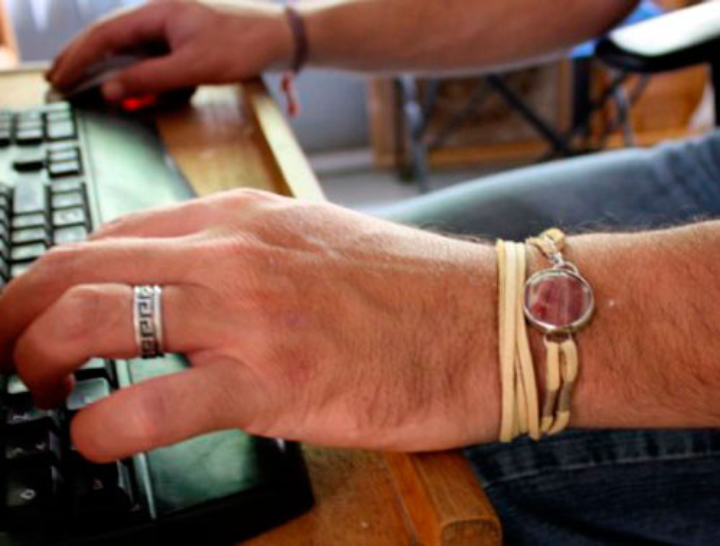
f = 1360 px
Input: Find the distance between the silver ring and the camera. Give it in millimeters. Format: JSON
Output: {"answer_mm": 426}
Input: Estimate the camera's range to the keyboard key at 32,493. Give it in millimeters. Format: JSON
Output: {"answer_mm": 388}
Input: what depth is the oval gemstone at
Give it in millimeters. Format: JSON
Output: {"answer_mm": 446}
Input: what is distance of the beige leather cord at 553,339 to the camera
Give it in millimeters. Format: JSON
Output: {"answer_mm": 443}
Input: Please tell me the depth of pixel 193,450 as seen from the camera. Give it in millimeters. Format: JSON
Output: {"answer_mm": 424}
